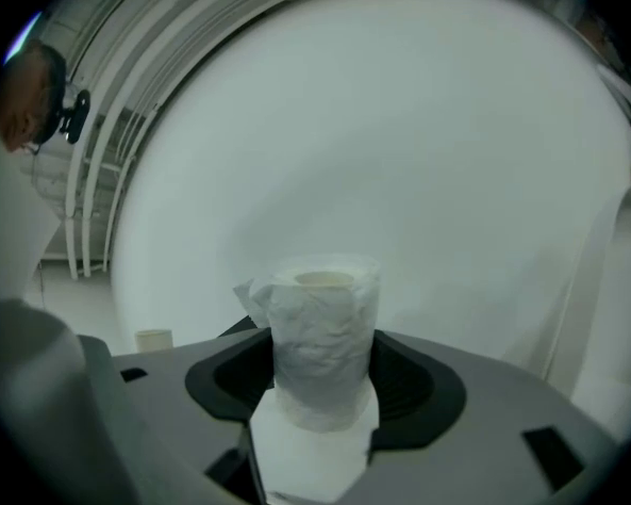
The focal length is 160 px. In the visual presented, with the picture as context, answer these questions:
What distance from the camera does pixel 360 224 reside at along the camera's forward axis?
0.211m

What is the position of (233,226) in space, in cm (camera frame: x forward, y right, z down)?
(29.2, -15.9, -5.0)

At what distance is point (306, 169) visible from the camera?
0.790 feet

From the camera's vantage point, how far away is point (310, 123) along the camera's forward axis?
0.801 ft

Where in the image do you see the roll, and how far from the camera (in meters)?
(321,337), 0.085 meters

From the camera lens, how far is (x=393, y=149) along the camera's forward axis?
196 mm

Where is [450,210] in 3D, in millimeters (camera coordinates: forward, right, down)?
(170, 179, -55)

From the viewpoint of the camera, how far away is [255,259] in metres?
0.270

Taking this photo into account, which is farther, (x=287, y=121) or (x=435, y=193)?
(x=287, y=121)

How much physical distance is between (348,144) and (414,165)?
0.343 feet

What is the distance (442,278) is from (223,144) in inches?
20.34

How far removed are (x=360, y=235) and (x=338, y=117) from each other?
21.1cm

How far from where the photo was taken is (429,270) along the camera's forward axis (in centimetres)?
18.0

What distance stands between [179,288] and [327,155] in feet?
1.617

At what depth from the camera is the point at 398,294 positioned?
19.3 cm

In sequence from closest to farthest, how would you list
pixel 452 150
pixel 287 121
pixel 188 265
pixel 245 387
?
pixel 245 387, pixel 452 150, pixel 287 121, pixel 188 265

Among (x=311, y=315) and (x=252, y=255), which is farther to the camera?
(x=252, y=255)

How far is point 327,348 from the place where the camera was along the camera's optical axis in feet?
0.280
